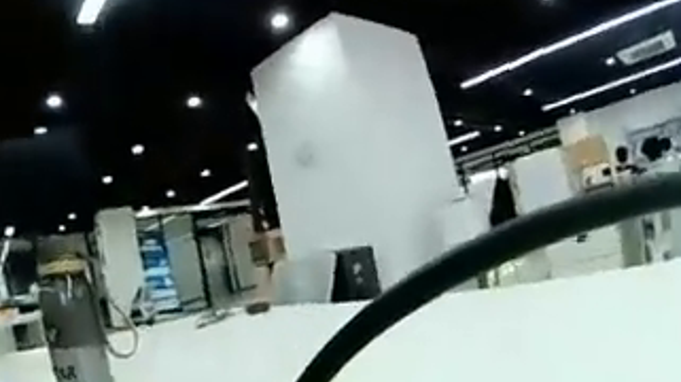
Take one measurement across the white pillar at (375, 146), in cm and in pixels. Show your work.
Actual span ≈ 141.1 cm
Opposite edges: (271, 169), (445, 131)
Span in pixels = √((445 − 271)² + (169 − 131)²) = 178 px
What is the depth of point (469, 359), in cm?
53.0
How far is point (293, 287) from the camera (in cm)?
165.0
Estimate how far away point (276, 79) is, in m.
3.347
